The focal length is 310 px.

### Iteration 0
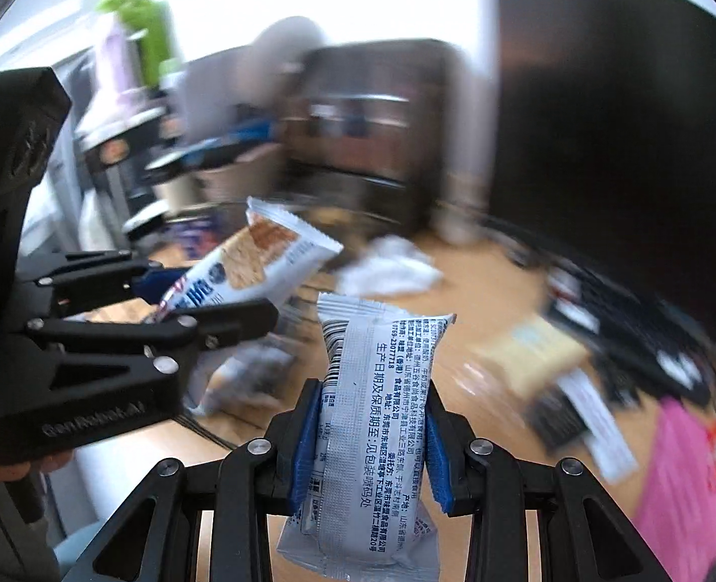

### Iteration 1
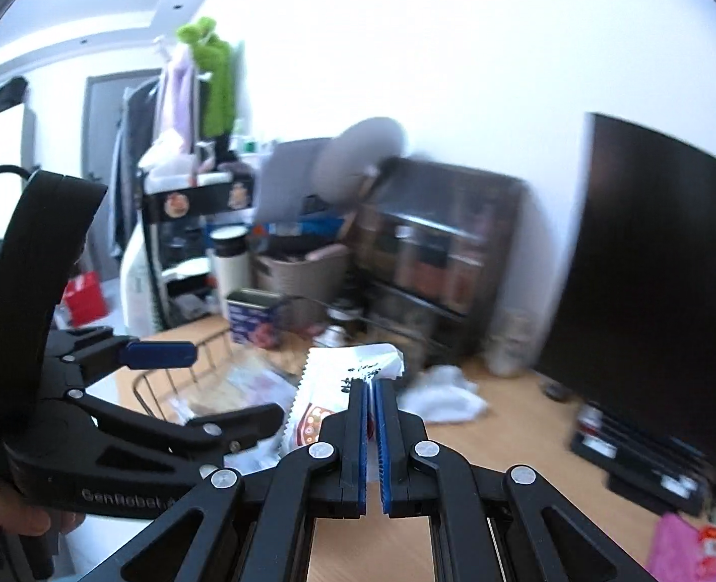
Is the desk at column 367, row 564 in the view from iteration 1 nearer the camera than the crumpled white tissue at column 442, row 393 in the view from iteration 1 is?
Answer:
Yes
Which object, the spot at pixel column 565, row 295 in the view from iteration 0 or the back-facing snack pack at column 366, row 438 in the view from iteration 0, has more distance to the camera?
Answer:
The spot at pixel column 565, row 295 in the view from iteration 0
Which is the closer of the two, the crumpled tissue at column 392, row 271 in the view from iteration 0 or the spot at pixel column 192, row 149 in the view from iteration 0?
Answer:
The crumpled tissue at column 392, row 271 in the view from iteration 0
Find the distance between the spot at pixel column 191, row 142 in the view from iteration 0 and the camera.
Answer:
44.4cm
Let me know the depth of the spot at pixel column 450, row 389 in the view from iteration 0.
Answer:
28.4cm
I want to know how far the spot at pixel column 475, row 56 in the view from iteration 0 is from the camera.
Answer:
33.6cm
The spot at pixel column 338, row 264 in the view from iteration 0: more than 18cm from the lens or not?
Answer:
Yes
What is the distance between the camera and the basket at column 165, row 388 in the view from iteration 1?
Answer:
39.6cm
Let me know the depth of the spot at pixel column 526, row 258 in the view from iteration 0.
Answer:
40.9cm
